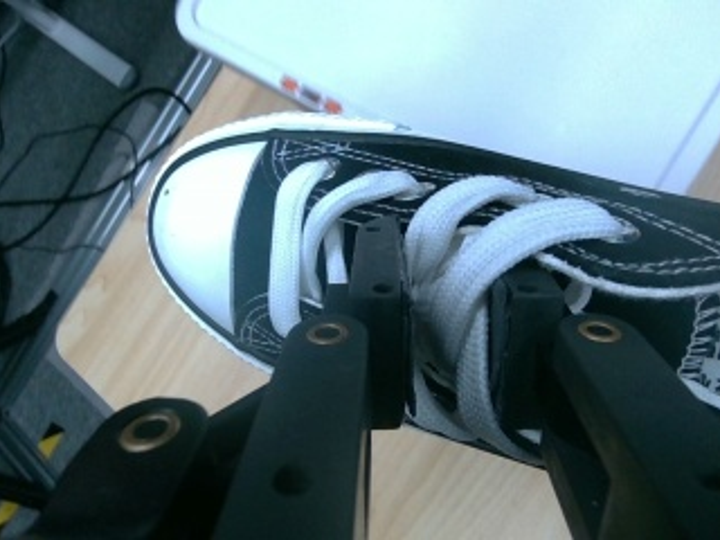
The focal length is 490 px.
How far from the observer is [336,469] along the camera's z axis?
0.054 metres

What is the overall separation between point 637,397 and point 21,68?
193.1cm

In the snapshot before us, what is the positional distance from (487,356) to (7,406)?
5.765 feet

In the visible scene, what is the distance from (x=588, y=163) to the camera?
186mm

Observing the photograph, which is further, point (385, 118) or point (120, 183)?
point (120, 183)

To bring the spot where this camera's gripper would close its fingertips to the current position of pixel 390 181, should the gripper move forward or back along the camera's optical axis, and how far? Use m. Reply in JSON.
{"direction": "forward", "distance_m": 0.025}

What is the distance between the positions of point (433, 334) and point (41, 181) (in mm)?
1664

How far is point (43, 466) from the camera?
4.609 ft

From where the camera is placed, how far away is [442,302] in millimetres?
96

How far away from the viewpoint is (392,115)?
218 mm

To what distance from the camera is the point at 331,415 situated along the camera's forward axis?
6.2 centimetres

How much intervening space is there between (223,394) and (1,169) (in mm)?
1501

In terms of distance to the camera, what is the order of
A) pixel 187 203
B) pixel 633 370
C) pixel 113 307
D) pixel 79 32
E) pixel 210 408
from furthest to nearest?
pixel 79 32, pixel 113 307, pixel 210 408, pixel 187 203, pixel 633 370

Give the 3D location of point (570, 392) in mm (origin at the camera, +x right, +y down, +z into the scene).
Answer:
(32, 19, 71)

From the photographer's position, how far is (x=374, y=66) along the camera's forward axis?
0.223 metres

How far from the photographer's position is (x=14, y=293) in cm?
144.5

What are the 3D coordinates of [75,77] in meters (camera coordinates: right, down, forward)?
(-0.815, -0.555, 1.478)

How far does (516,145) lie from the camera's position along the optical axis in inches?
7.78

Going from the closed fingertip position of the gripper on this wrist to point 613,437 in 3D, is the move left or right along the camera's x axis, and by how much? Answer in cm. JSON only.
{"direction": "right", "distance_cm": 1.7}

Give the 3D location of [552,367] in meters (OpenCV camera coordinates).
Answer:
(0.033, 0.017, 0.080)

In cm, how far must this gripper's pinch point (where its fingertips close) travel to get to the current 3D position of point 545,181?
3.7

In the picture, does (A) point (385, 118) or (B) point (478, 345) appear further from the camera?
(A) point (385, 118)

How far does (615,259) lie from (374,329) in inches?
2.15

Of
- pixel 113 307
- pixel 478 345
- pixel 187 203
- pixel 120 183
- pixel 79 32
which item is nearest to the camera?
pixel 478 345

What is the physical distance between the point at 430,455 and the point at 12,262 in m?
1.520

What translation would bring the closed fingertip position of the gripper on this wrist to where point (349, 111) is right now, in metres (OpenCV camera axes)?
(-0.018, -0.068, 0.118)

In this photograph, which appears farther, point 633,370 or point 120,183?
point 120,183
